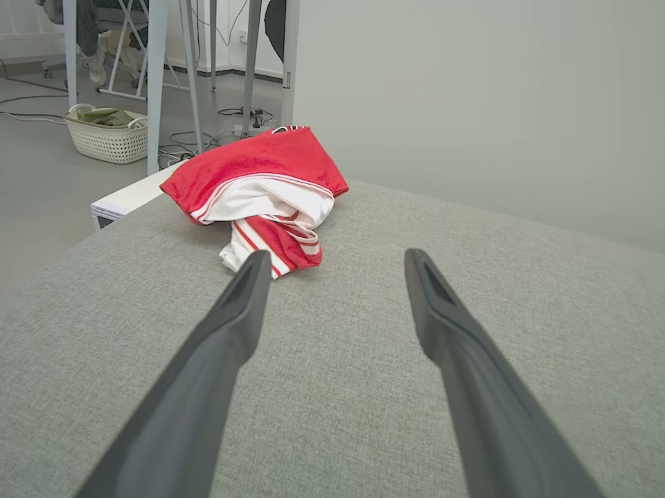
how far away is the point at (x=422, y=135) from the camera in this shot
Roughly 0.685 m.

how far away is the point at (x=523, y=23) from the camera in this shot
Roughly 0.538 m.

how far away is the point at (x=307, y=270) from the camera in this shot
Roughly 0.311 m.

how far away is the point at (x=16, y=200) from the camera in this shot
Roughly 0.996 m.

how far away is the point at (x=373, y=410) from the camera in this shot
Roughly 0.218 m.

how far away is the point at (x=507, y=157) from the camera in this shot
Roughly 0.653 m.

